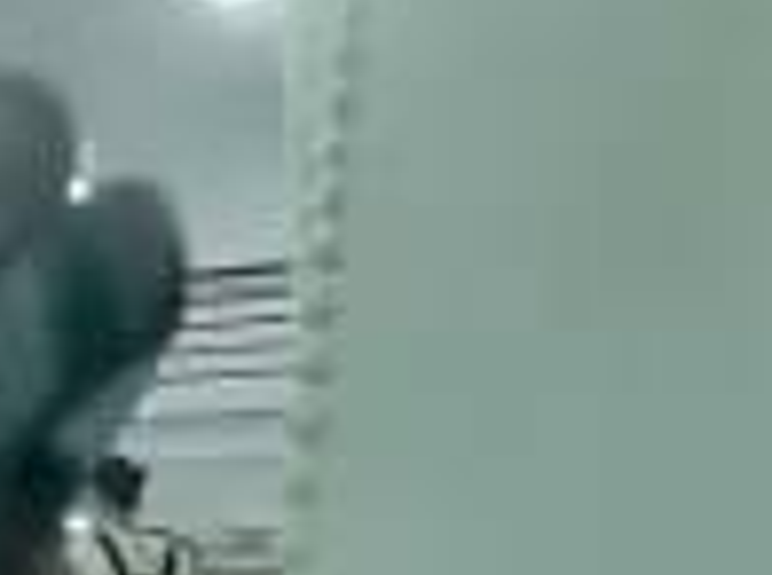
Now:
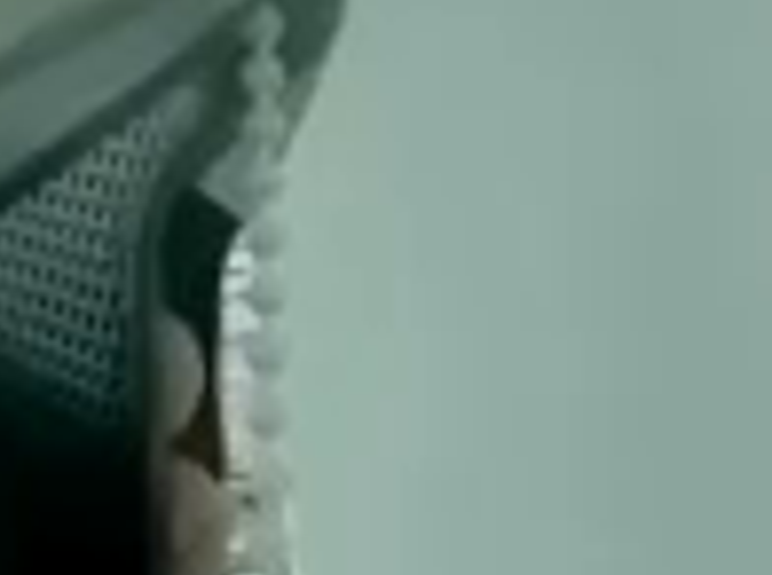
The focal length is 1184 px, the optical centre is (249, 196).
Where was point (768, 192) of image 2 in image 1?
out of view
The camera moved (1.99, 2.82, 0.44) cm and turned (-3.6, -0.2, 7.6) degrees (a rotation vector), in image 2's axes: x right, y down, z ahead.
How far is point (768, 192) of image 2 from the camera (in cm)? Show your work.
In image 1: out of view, so can't triangulate
Depth by eye ~ 24.3 cm
